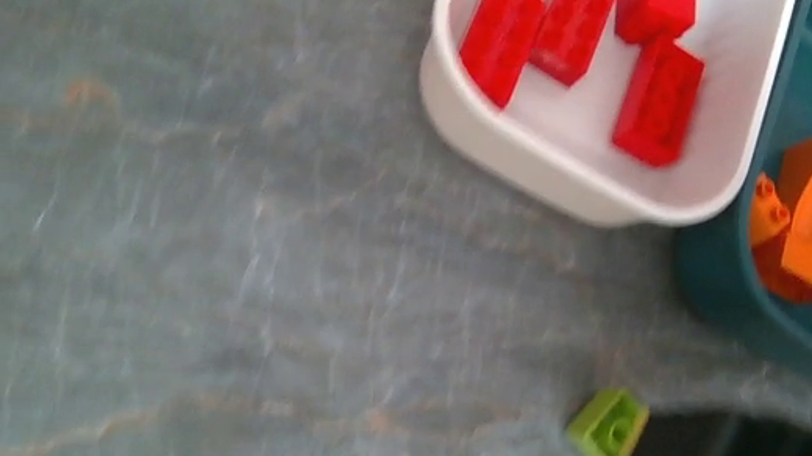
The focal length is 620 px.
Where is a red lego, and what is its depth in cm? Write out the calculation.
Pixel: (581, 0)
Opposite edges: (547, 10), (603, 29)
Size in pixels = sqrt((603 - 547)^2 + (29 - 10)^2) = 59 px
Actual size: about 3.2 cm
Depth = focal length * actual size / size in pixels = 620 * 3.2 / 59 = 33.6 cm
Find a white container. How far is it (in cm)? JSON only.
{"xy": [589, 172], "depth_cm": 25.2}
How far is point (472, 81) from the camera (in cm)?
28.8
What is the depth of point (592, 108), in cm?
33.4
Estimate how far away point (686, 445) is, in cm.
19.8
